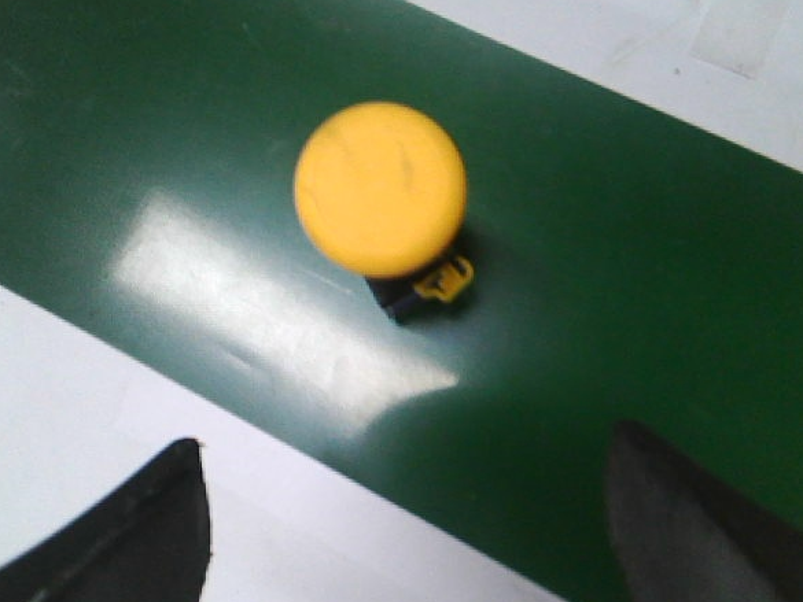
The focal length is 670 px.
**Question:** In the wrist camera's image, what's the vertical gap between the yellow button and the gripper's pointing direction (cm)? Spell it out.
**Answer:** four centimetres up

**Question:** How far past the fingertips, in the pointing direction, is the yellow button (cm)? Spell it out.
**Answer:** four centimetres

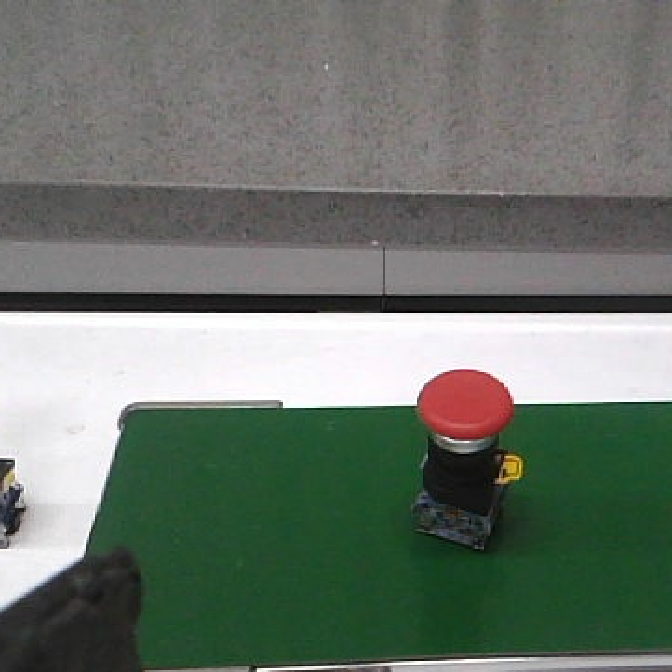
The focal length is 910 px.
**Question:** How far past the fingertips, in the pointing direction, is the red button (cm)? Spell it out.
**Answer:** twenty-four centimetres

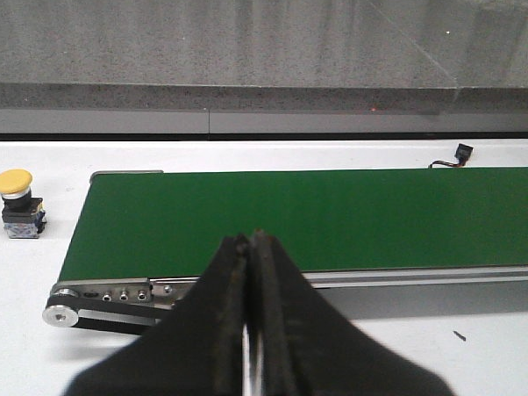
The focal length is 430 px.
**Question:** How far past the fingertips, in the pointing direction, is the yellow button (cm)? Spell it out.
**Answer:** thirty-three centimetres

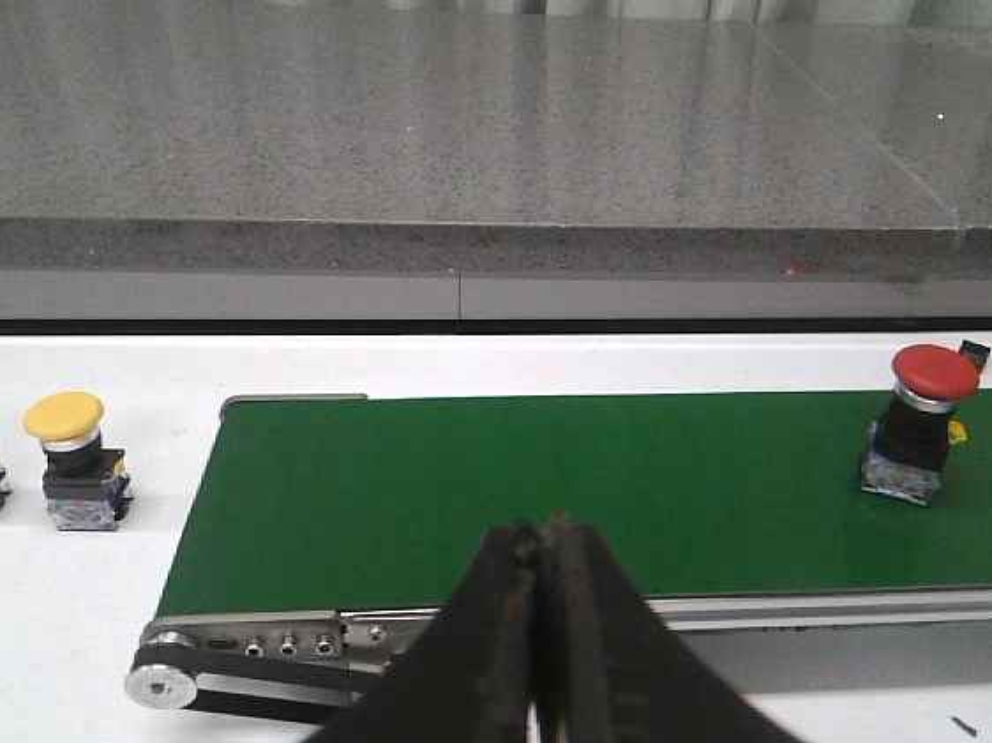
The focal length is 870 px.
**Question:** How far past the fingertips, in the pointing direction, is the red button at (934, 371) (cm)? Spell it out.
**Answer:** thirty centimetres

